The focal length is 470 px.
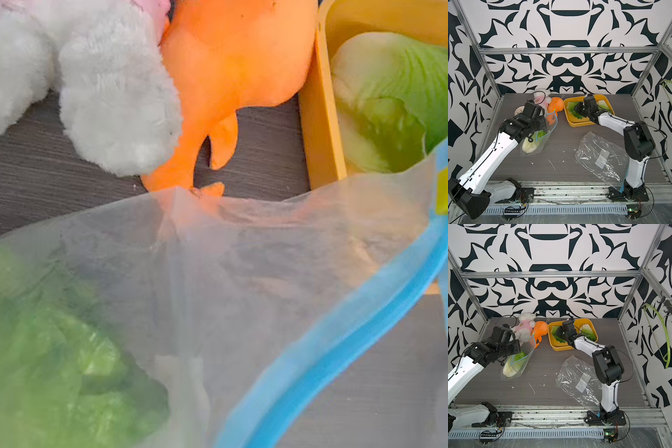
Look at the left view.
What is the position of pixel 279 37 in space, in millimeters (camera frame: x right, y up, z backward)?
(38, 121, -348)

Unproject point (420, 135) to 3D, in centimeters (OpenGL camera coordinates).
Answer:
(13.6, 5.6, -34.5)

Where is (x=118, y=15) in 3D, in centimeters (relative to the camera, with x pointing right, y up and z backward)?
(-6.6, 11.9, -29.8)

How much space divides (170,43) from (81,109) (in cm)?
10.9

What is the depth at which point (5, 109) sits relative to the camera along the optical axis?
285mm

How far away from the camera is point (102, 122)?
0.253m

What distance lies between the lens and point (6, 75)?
0.926 ft

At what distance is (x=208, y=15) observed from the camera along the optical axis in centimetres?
33.7

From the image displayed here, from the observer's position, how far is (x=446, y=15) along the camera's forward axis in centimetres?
45.6

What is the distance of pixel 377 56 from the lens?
1.210 feet

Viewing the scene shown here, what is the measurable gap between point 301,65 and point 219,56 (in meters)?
0.071

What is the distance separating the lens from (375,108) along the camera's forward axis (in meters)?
0.364

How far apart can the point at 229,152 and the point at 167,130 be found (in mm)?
123

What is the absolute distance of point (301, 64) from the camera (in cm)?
37.2

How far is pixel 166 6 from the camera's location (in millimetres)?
336
